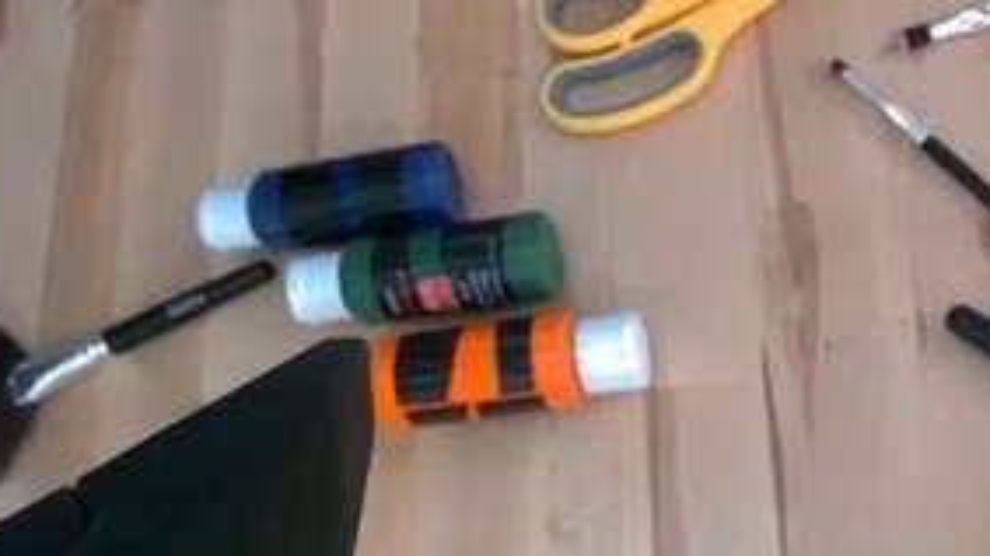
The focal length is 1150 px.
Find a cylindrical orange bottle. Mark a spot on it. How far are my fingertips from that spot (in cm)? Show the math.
Where the fingertips would meet: pixel (723, 394), depth ≈ 10.9 cm
Cylindrical orange bottle: pixel (467, 372), depth ≈ 39.8 cm
Forward = object depth - fingertip depth = 39.8 - 10.9 = 28.9 cm
Right of the fingertips ≈ -6.1 cm
Down from the fingertips ≈ 4.1 cm
Straight-line distance = √(forward² + right² + down²) = √(28.9² + (-6.1)² + 4.1²) = 29.8 cm
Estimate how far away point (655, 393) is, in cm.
41.2
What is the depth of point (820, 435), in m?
0.40
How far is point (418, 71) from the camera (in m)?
0.48
